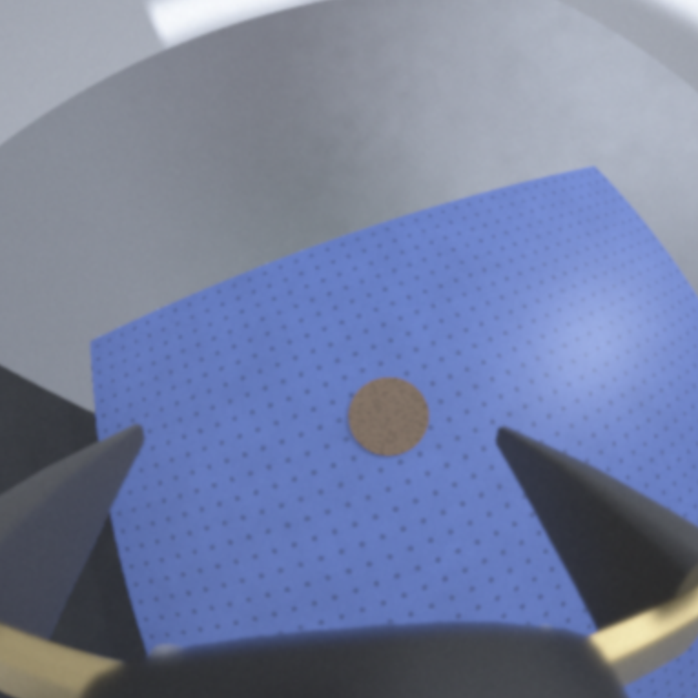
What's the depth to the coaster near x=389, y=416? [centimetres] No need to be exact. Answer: Approximately 41 centimetres.
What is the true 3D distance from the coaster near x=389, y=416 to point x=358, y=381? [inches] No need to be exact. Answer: Approximately 2 inches.
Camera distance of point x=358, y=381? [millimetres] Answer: Approximately 435 millimetres.
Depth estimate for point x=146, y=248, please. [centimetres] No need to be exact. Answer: Approximately 177 centimetres.
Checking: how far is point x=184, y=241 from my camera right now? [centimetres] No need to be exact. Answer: Approximately 176 centimetres.
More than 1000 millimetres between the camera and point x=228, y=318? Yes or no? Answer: No.
